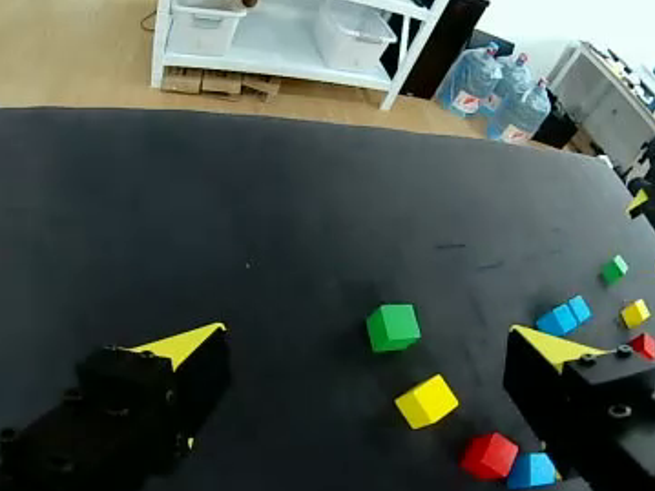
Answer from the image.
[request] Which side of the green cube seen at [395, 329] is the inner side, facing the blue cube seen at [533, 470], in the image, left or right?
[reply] right
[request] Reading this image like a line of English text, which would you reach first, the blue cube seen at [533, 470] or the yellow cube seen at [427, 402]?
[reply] the yellow cube
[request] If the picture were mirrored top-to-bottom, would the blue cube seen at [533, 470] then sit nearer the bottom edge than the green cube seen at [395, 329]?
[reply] no
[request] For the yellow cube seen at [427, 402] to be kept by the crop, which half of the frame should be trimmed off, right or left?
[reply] left
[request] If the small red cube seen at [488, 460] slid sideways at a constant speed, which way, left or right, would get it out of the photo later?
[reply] left
